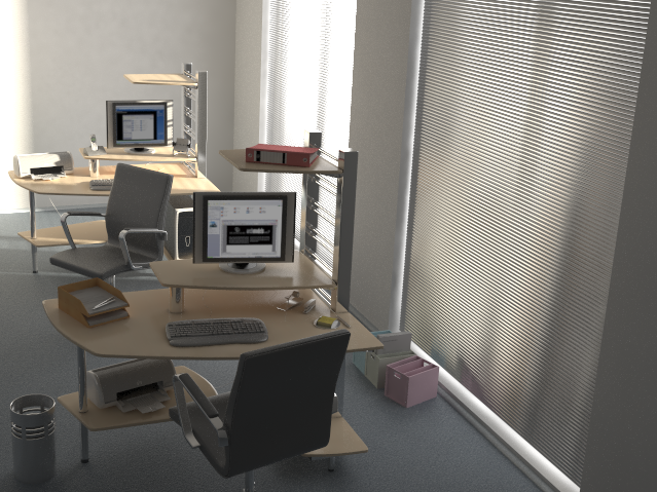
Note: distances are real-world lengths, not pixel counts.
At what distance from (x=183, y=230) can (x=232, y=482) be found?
2827 millimetres

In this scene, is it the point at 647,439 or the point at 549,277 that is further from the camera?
the point at 549,277

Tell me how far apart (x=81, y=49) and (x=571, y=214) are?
17.8ft

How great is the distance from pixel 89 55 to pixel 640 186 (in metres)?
5.86

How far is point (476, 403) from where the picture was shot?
5256 millimetres

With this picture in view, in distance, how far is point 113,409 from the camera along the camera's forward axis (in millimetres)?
4477

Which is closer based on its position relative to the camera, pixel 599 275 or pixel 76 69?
pixel 599 275

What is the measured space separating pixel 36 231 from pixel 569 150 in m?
4.39

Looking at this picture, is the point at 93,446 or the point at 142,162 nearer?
the point at 93,446

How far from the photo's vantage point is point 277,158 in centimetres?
443

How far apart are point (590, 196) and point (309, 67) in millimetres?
3792

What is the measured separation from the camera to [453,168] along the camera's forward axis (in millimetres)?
5265

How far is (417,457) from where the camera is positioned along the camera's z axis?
4767 mm

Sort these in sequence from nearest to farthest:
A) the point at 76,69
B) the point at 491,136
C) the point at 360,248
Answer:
the point at 491,136
the point at 360,248
the point at 76,69

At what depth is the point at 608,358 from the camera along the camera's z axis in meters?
4.06

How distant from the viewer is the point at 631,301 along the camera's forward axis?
12.8ft

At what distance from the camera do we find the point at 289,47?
791 cm

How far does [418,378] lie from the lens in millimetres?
5258

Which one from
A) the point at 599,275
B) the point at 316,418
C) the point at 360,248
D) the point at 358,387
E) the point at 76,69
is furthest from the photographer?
the point at 76,69

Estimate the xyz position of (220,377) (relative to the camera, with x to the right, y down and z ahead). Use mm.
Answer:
(-650, 790, 5479)

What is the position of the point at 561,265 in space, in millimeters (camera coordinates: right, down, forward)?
(1104, 91, 4418)

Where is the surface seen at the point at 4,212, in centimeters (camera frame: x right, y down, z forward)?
(-304, -32, 838)

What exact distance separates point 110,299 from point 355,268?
2.43 m
